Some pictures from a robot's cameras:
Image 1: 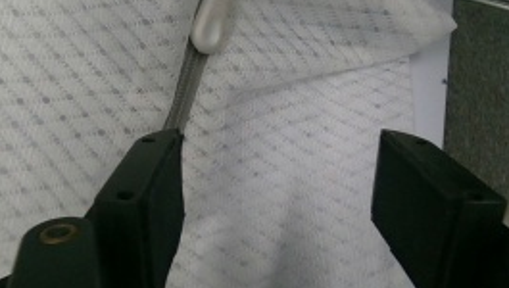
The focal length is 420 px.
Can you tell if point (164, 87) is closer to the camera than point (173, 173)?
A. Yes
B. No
B
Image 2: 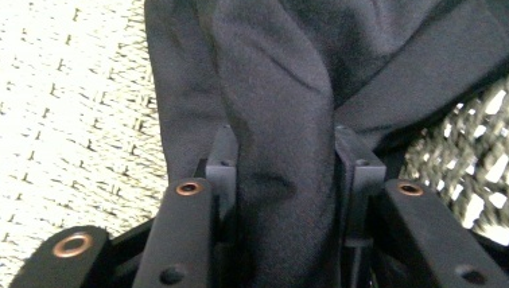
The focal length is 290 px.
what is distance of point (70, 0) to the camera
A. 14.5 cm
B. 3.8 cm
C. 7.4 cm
A
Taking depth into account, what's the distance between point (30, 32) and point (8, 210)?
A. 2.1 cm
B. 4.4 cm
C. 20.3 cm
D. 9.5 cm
D
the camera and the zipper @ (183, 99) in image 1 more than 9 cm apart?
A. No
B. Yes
B
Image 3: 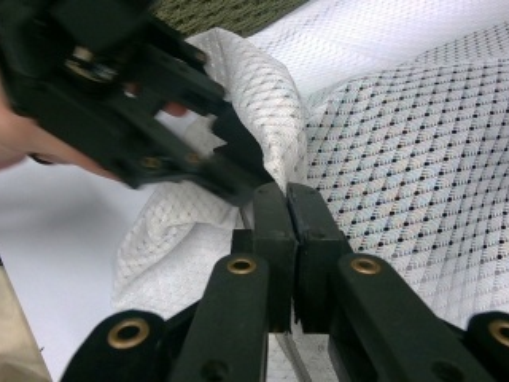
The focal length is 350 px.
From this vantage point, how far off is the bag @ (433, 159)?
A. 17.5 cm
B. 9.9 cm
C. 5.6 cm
A
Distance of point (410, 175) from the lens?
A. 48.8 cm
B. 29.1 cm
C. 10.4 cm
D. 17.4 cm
D
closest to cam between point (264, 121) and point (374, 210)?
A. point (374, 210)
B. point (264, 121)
B
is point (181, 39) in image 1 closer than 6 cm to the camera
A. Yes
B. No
B
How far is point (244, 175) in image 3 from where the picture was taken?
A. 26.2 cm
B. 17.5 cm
B
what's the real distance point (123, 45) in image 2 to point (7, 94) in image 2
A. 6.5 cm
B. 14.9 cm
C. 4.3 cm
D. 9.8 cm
A
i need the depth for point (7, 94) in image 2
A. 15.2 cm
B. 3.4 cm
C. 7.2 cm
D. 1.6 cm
A
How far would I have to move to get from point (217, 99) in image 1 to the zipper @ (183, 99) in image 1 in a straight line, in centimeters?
1.2 cm
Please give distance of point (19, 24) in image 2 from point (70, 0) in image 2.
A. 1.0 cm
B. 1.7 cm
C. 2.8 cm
C
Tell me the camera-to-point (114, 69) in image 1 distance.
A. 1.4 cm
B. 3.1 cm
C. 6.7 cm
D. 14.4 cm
D
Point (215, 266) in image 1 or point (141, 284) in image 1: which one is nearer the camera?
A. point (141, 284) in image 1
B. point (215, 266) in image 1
A
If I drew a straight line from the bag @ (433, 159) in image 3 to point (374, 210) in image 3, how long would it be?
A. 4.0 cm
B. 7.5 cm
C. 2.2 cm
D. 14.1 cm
A
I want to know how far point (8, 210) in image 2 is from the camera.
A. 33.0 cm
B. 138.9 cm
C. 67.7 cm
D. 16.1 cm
D
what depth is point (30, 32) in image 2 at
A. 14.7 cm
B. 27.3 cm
A
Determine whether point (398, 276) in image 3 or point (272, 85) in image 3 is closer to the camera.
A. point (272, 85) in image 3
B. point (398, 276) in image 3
B
